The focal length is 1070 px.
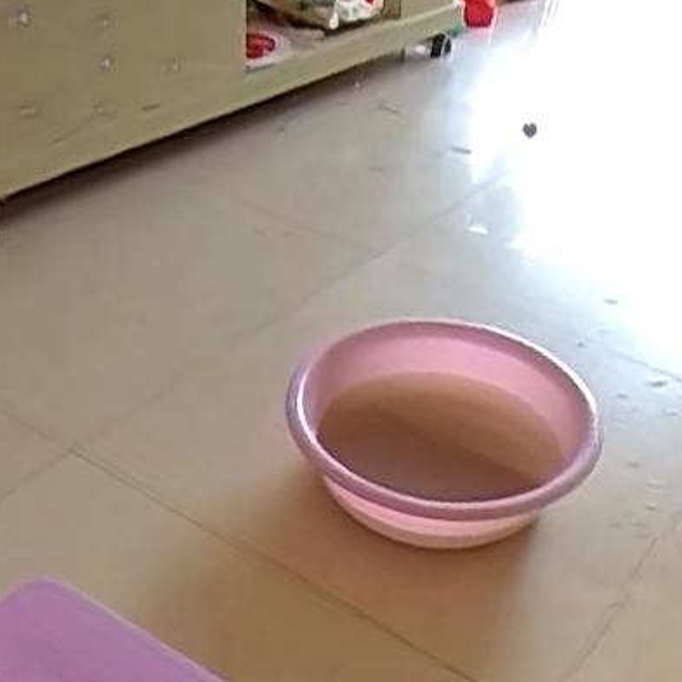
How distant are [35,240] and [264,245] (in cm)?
33.4

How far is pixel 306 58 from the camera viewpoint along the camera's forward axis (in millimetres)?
1940

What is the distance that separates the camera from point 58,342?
61.57 inches

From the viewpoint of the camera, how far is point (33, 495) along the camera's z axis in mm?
1249

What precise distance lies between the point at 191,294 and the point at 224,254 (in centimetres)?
10.3

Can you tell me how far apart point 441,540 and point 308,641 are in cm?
16.8

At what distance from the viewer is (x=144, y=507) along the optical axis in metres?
1.20

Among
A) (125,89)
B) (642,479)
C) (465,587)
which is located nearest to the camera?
(465,587)

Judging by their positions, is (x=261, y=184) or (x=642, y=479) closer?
(x=642, y=479)

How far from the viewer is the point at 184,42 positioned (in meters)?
1.69

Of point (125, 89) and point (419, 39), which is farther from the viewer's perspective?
point (419, 39)

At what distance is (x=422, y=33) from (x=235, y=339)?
34.80 inches

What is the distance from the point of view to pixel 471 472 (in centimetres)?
130.4

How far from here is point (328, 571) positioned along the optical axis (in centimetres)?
115.4

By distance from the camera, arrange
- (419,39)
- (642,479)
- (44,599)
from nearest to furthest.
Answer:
(44,599), (642,479), (419,39)

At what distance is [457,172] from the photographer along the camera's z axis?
1.88 metres

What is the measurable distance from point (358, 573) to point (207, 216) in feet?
2.37

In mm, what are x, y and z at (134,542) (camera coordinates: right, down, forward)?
(-227, 222, 1189)

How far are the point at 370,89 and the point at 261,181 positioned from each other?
1.117 ft

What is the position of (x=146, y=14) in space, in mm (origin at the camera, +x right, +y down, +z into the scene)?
(-290, -488, 1638)

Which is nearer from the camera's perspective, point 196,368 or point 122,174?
point 196,368

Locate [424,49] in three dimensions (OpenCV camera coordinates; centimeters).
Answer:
(16.7, -58.2, 214.8)

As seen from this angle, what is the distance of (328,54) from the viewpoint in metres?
1.98
